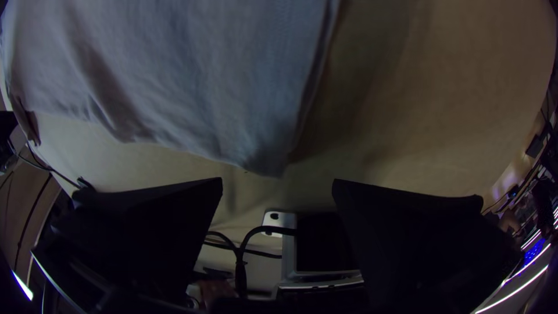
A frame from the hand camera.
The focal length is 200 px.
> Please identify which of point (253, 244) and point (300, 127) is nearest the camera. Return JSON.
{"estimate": "point (300, 127)"}
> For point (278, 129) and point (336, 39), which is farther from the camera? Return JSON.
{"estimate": "point (278, 129)"}
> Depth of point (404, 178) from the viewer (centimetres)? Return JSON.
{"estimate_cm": 13.2}
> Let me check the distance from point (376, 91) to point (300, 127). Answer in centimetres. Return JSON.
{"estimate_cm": 4.4}
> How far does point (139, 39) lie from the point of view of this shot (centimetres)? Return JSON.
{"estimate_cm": 7.7}
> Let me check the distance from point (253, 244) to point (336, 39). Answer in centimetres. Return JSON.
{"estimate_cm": 23.8}
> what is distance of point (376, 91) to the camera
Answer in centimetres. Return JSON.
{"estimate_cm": 9.1}
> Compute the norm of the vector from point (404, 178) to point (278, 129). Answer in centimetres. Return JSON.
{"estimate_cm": 11.0}
